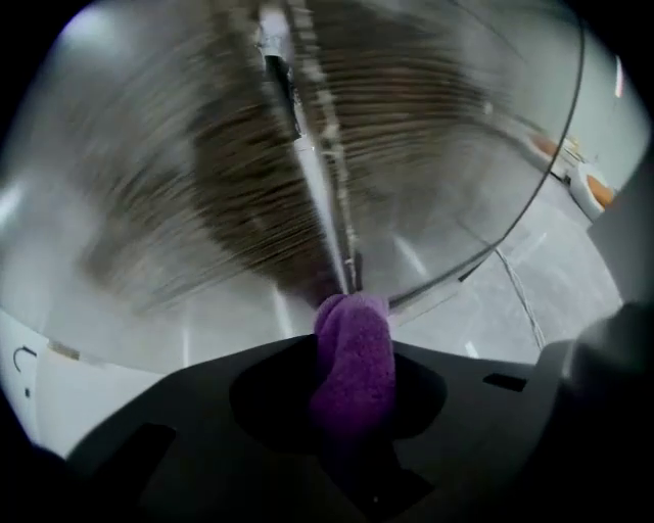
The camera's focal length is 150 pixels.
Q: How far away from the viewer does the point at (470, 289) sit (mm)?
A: About 393 mm.
